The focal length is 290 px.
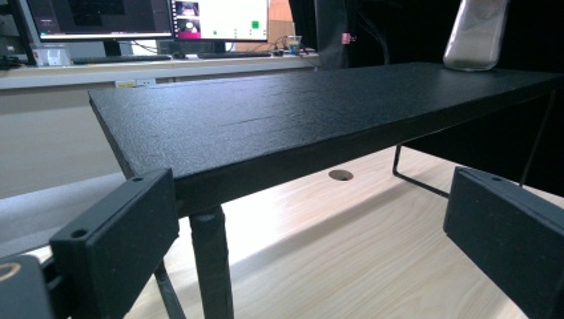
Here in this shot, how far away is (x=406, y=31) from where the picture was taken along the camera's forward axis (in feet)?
3.848

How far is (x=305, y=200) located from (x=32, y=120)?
1.111 metres

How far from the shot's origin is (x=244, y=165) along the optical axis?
0.095 metres

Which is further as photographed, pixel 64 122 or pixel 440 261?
pixel 64 122

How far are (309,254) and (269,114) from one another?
21.3 cm

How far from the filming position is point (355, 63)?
1.384m

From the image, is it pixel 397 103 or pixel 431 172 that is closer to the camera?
pixel 397 103

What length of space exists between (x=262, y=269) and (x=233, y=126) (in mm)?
208

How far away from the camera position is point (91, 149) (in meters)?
1.153

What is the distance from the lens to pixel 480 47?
0.313 meters

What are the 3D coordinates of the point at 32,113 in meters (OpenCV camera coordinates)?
(-0.877, -0.161, 1.009)

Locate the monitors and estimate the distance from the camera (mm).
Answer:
(140, 16), 1257 mm

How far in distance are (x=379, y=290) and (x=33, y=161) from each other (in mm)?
1290

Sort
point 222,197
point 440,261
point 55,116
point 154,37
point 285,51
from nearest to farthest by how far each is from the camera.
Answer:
point 222,197 → point 440,261 → point 55,116 → point 154,37 → point 285,51

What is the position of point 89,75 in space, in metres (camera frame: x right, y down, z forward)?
(-0.687, -0.302, 1.027)

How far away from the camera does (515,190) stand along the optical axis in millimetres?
75

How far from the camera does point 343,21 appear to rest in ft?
4.039

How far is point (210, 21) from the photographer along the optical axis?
1442mm
